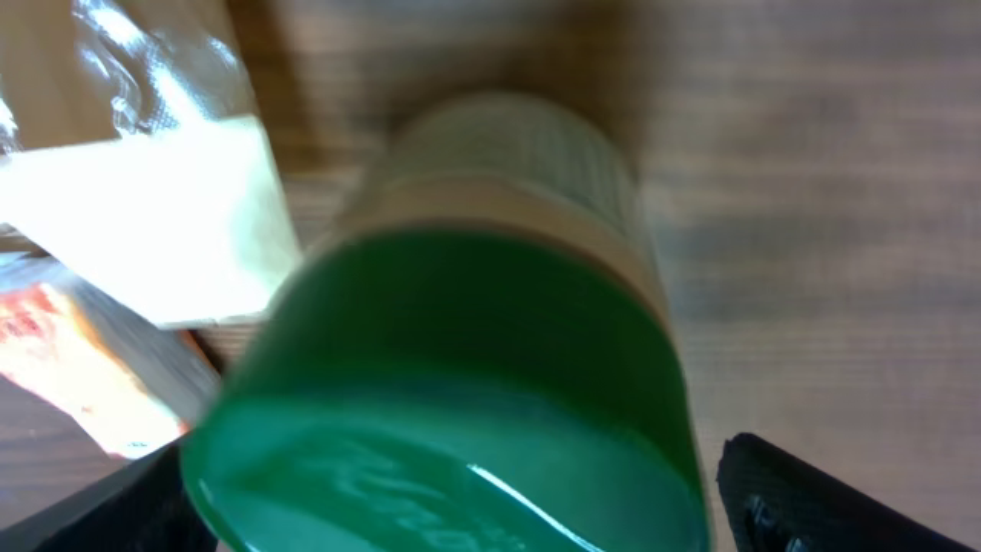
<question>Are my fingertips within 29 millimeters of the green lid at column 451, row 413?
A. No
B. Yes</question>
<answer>A</answer>
